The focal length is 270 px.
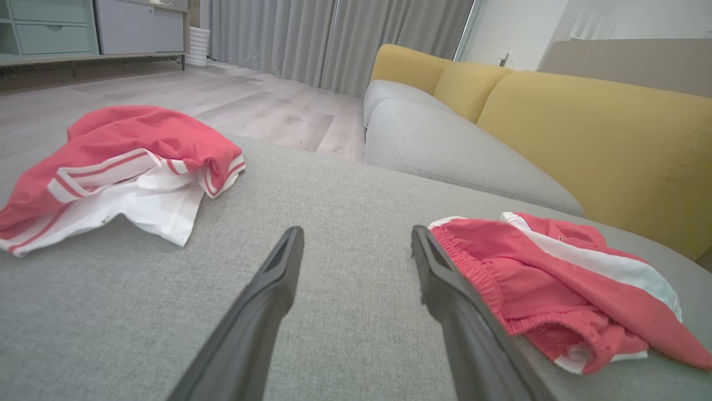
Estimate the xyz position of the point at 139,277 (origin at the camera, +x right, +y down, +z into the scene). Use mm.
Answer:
(-149, 44, 182)

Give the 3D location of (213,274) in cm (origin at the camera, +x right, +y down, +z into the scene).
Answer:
(-10.4, 4.5, 19.7)

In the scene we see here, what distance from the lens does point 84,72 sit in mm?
1751

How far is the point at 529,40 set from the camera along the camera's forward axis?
5.838 feet

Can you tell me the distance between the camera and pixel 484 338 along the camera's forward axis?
0.203 feet

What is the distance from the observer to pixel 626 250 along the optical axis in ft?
1.32

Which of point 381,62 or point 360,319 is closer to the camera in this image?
point 360,319

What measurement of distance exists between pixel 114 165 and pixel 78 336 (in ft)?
0.52

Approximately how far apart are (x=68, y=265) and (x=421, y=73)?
291.8cm

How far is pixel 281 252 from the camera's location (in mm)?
91

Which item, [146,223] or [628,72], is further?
[628,72]

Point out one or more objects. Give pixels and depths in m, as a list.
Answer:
- garment (557, 279): 0.217 m

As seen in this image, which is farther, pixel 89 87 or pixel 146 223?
pixel 89 87

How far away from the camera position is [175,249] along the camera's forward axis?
0.21 metres

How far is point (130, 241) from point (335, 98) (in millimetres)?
3119

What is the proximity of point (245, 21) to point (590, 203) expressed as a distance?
3.90 m

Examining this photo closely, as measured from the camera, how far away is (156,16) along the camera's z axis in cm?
193.7

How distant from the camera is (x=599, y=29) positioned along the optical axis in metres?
1.47
